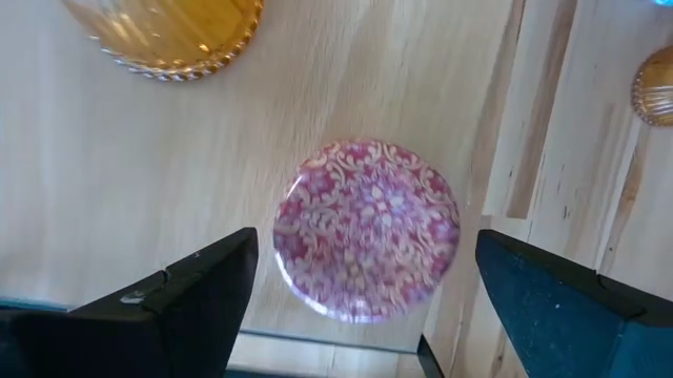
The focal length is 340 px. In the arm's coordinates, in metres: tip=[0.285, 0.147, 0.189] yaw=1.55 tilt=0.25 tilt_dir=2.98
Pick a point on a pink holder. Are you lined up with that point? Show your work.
Pink holder: at (367, 228)
Where the gripper would land: (370, 250)
Gap right in the picture ≈ -0.002 m
Gap up in the picture ≈ 0.009 m
Picture right, in the arm's axes = (cos(yaw), sin(yaw)) = (cos(1.55), sin(1.55)) = (0.021, 1.000)
Picture up, in the arm's axes = (-sin(yaw), cos(yaw)) = (-1.000, 0.021)
Move = gap right × picture right + gap up × picture up = -0.002 × (0.021, 1.000) + 0.009 × (-1.000, 0.021) = (-0.009, -0.002) m
Target = tip + move = (0.285, 0.147) + (-0.009, -0.002) = (0.276, 0.145) m
Length of the move = √((-0.009)² + (-0.002)²) = 0.009 m
Lined up (within 0.02 m)? 0.009 < 0.02, so yes
